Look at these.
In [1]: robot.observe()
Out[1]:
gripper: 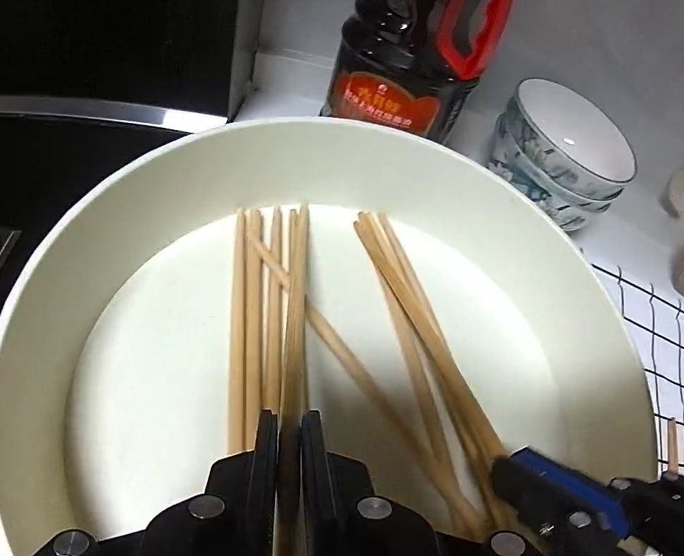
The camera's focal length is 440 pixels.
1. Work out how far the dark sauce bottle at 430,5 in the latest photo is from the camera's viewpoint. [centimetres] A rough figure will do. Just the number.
22
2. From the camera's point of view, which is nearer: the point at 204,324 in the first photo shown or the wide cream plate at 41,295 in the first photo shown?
wide cream plate at 41,295 in the first photo shown
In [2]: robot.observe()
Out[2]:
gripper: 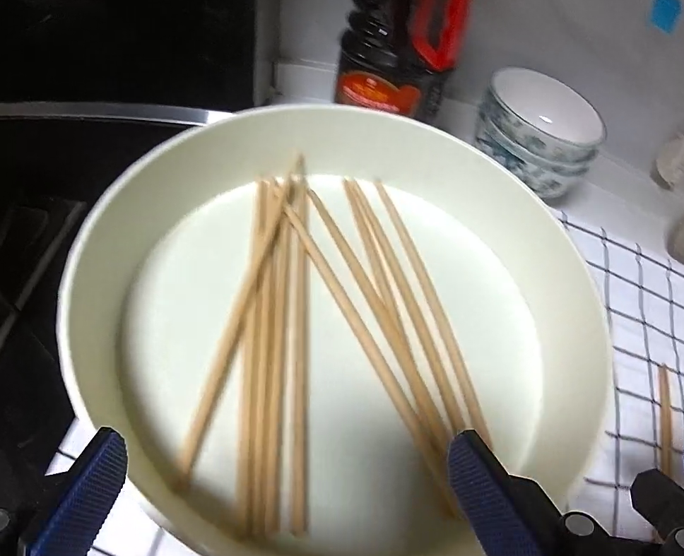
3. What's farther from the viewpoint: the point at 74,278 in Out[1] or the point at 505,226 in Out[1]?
point at 505,226 in Out[1]
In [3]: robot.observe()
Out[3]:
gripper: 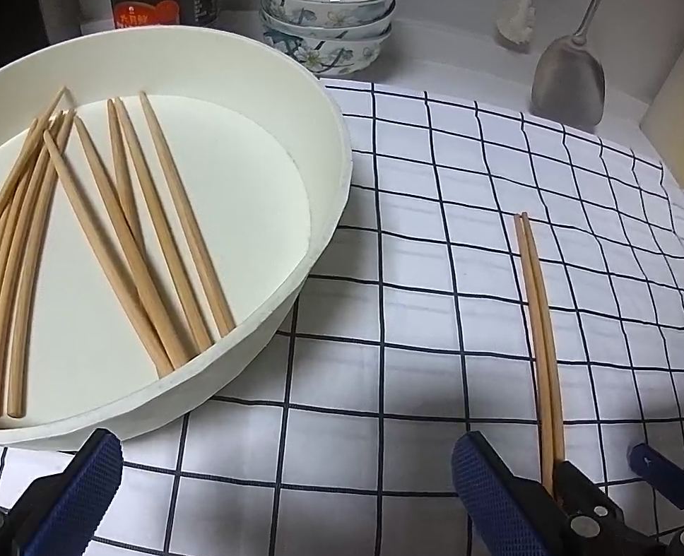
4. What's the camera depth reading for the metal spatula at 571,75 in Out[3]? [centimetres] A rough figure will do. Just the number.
36
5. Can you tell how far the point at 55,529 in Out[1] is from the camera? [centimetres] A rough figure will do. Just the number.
11
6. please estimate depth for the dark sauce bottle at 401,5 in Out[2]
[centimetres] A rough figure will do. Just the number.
28
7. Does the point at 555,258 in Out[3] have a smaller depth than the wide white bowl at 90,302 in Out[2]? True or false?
false
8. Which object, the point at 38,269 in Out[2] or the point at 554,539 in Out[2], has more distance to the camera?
point at 38,269 in Out[2]
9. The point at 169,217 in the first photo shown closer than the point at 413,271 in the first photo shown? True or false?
true
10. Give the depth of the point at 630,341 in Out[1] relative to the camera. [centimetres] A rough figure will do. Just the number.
19
